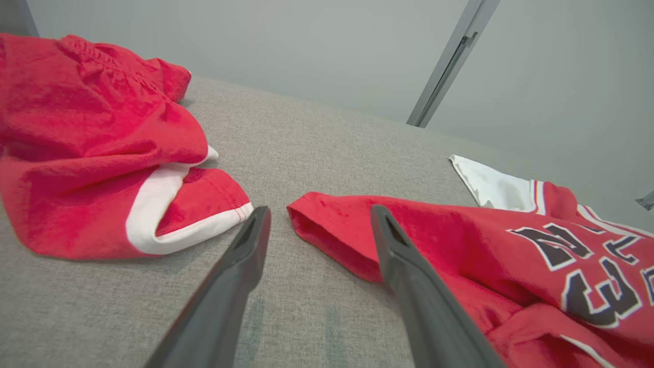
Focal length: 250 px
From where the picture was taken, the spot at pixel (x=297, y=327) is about 5.7 inches away.
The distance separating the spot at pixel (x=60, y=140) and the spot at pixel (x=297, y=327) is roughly 7.0 inches.
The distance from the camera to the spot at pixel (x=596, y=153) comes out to 30.6 inches.
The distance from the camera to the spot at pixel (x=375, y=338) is 5.9 inches.
